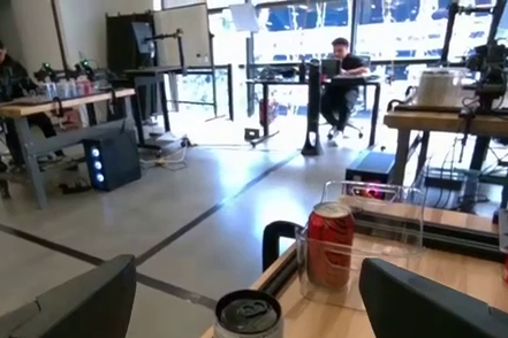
What is the forward (approach-axis) distance from the jaw tips to the silver can seen at x=248, y=337? Report lengths in inches. Leave out the unit.
Answer:
5.2
Robot, how far up or down in your own frame do you need to shift to line up with the silver can seen at x=248, y=337? Report lengths in inches. Leave out the unit. Count up as positive.
Answer:
-5.1
